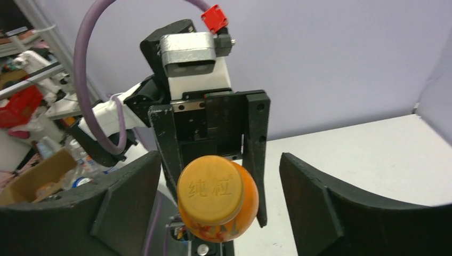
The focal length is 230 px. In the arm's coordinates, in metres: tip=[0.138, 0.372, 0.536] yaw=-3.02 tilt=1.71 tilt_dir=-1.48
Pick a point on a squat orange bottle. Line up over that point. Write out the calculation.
Squat orange bottle: pixel (217, 189)
Spot straight below the gripper: (219, 156)
Error right in the image ≈ -0.002 m
Error up in the image ≈ -0.022 m
Image right, in the arm's axes = (cos(yaw), sin(yaw)) = (cos(-3.02), sin(-3.02)) = (-0.993, -0.121)
Image up, in the arm's axes = (-sin(yaw), cos(yaw)) = (0.121, -0.993)
Move = error right * image right + error up * image up = -0.002 * (-0.993, -0.121) + (-0.022) * (0.121, -0.993) = (-0.001, 0.022) m
Target = tip + move = (0.138, 0.372) + (-0.001, 0.022) = (0.137, 0.394) m
Length of the move = sqrt((-0.001)^2 + 0.022^2) = 0.022 m
Lined up before the move (within 0.02 m)? 0.022 >= 0.02, so no
